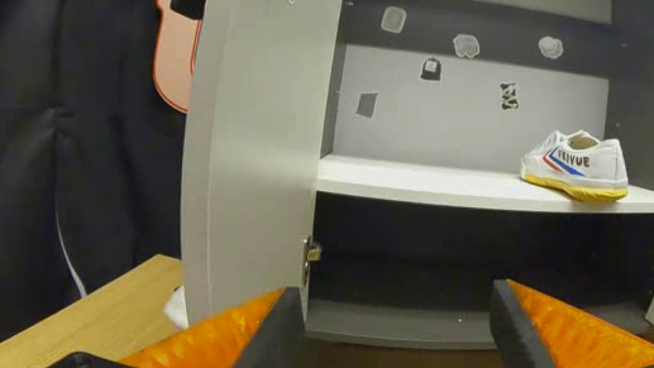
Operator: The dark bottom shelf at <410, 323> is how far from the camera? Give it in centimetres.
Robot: approx. 47.3 cm
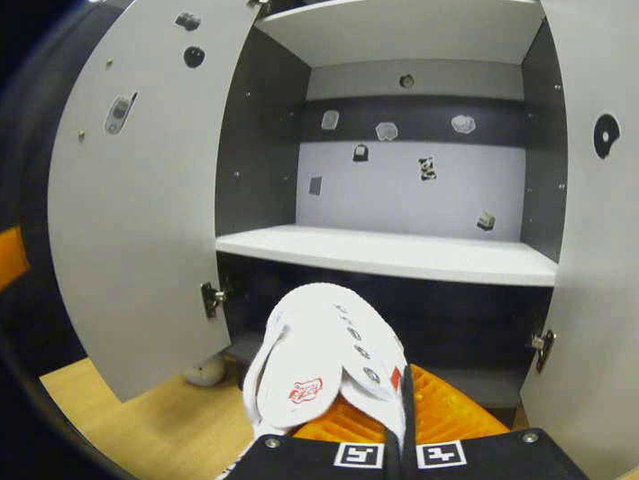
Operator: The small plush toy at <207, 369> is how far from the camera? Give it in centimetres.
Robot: approx. 46.6 cm
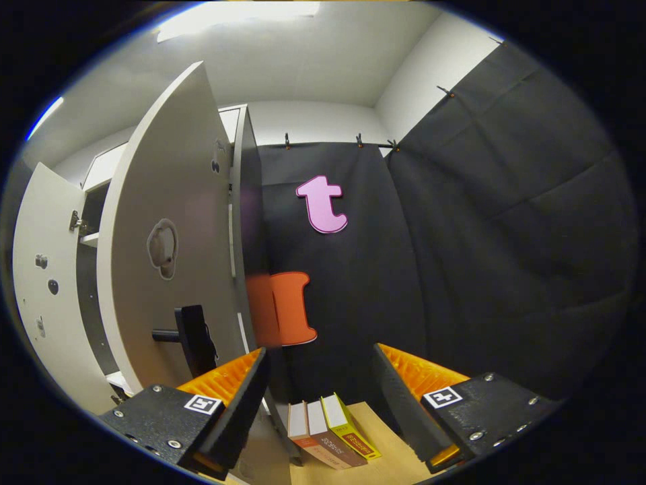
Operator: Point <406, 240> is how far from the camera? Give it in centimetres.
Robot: approx. 86.5 cm
